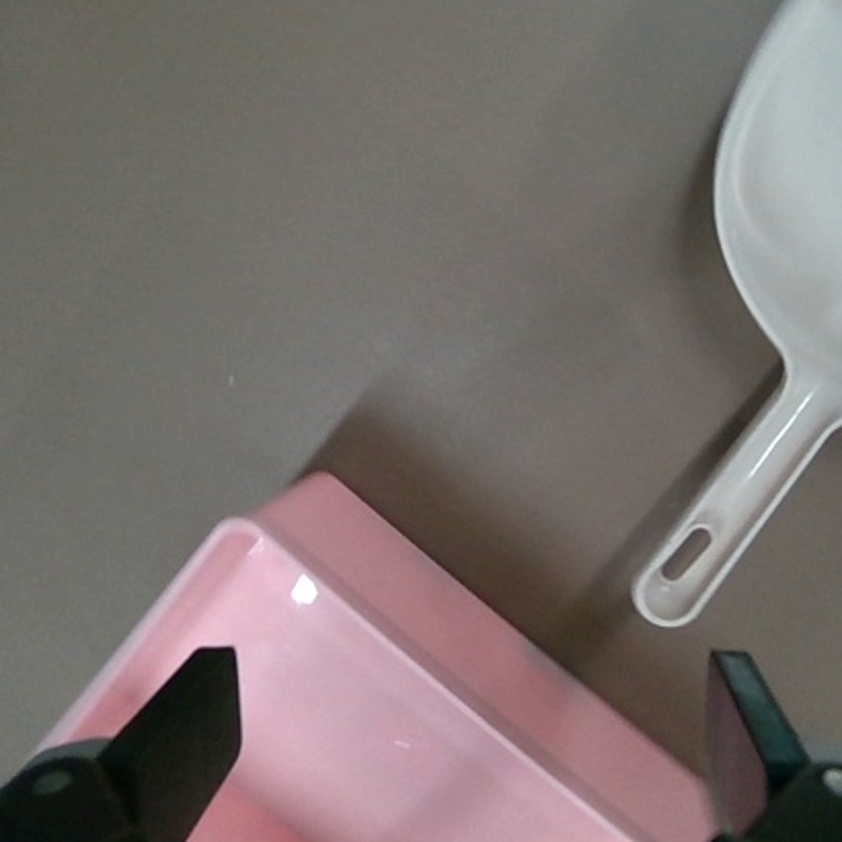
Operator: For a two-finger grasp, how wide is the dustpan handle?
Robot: 32 millimetres
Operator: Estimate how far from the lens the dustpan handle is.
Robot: Roughly 363 millimetres.
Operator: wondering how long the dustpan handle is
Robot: Looks like 132 millimetres.
